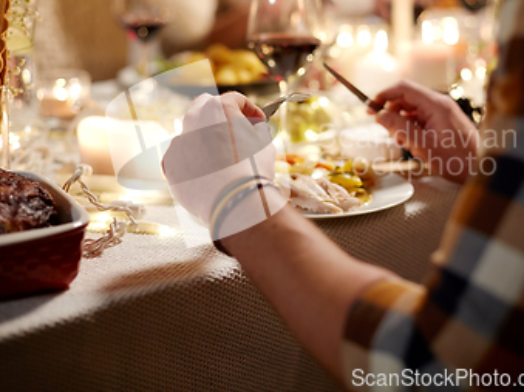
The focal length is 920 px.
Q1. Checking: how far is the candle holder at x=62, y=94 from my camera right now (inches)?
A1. 52.4

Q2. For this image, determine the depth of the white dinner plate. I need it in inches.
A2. 38.6

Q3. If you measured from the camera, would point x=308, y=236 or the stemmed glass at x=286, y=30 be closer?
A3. point x=308, y=236

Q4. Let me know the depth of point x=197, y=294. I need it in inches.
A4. 32.1

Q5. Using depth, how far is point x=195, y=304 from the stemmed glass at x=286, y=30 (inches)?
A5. 18.7

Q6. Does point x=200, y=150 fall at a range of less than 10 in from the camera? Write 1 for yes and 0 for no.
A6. 0

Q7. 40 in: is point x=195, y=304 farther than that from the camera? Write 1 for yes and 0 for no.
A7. 0

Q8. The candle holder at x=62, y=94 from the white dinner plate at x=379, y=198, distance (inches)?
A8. 22.2

